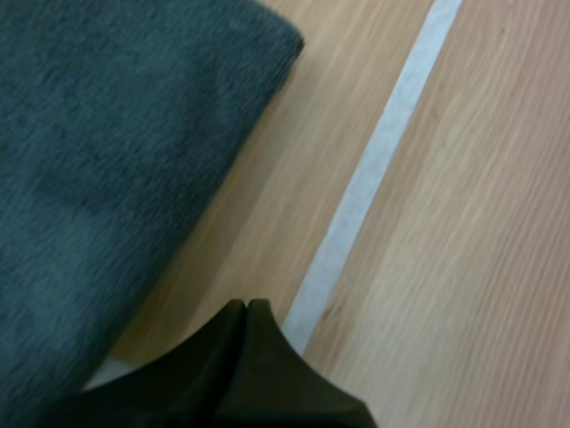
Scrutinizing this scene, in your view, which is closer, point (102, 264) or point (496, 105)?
point (102, 264)

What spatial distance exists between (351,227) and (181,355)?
88 mm

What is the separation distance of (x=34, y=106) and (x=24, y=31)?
0.100 feet

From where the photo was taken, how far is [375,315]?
13.8 cm

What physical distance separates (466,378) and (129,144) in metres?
0.152

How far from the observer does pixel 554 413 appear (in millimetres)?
140

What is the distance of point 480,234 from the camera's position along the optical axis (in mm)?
148

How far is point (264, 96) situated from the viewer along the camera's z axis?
0.125 m

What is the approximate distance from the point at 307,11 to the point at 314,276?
116 mm

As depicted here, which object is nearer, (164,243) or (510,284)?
(164,243)

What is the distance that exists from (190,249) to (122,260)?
1.42 inches

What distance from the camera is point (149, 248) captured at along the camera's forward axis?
0.104 metres

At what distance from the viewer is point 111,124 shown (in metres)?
0.111

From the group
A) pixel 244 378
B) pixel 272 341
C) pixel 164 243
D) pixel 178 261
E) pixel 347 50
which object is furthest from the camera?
pixel 347 50

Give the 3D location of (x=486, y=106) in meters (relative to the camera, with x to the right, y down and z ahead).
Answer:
(0.091, -0.049, 0.158)

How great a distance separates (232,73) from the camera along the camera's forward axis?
121mm

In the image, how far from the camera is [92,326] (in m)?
0.097

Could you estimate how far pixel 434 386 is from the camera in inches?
5.36

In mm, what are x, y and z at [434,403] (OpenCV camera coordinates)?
(59, 74, 135)

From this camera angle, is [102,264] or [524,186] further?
[524,186]

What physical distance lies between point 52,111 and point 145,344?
0.085 metres

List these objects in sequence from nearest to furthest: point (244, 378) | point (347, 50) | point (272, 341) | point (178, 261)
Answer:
point (244, 378) → point (272, 341) → point (178, 261) → point (347, 50)

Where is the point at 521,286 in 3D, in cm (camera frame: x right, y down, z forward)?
(10.1, 3.1, 14.6)
